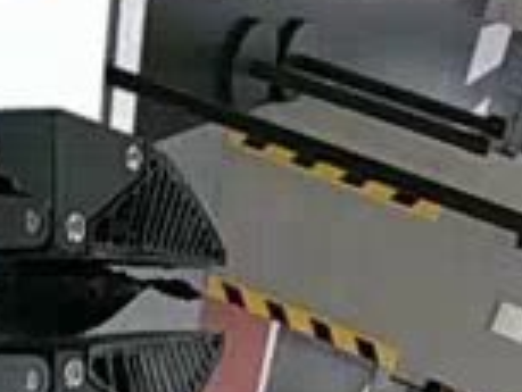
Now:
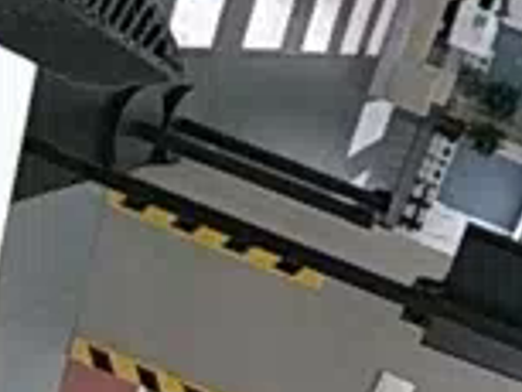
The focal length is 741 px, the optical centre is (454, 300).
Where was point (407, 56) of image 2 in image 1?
out of view
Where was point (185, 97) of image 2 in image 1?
[299, 31]
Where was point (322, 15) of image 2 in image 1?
out of view
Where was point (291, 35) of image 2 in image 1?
out of view
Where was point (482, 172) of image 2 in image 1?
out of view
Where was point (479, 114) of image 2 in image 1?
out of view
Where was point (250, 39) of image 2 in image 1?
out of view
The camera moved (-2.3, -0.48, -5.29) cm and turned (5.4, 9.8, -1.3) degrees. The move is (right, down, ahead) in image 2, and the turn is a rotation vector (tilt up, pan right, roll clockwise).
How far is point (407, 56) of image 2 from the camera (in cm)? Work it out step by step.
Match in image 1: out of view, so can't triangulate
Depth by eye ≈ 687.8 cm
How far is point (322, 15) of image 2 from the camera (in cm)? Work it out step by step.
Match in image 1: out of view, so can't triangulate
Depth by eye ≈ 412.4 cm
